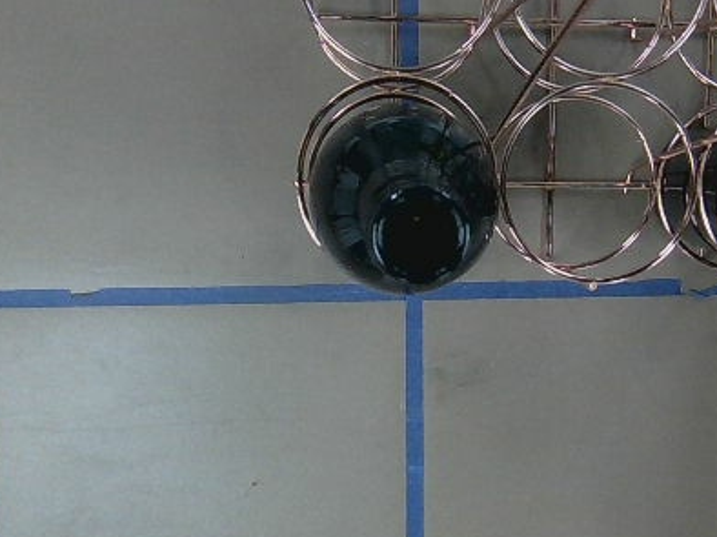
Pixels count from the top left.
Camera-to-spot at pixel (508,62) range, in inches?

Roughly 18.0 inches.

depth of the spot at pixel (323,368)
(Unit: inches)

Roughly 18.8 inches.

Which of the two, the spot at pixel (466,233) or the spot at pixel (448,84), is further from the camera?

The spot at pixel (448,84).

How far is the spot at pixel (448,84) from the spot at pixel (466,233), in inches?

Roughly 10.3 inches.

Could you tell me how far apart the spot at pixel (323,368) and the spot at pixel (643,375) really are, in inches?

Roughly 7.2 inches.

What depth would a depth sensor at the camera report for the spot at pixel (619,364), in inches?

Roughly 18.6 inches.

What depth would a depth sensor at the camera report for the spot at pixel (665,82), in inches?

Roughly 17.9 inches.

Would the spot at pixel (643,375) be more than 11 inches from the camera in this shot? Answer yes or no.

Yes.

